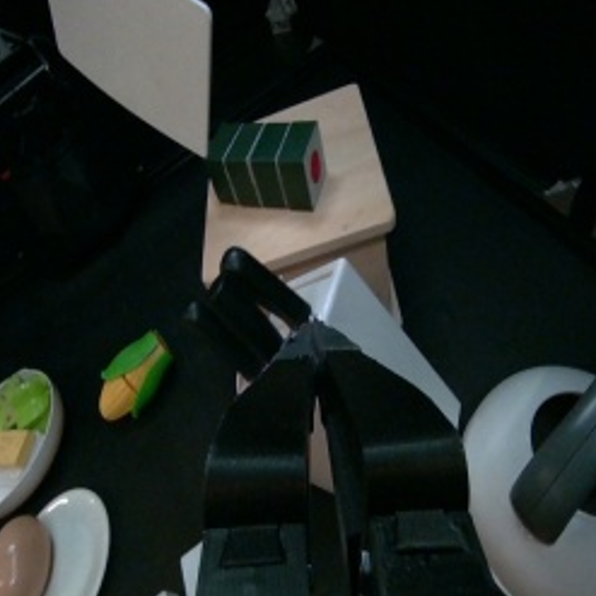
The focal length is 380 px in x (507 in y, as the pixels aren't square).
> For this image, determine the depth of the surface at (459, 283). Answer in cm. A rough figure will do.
About 37 cm.
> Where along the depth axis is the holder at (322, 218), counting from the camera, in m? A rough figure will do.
About 0.29 m.
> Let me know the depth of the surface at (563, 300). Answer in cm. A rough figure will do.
About 33 cm.
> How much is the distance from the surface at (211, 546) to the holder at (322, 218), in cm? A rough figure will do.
About 24 cm.
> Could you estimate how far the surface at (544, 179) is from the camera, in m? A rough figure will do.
About 0.38 m.
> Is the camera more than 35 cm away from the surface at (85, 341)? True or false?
True.
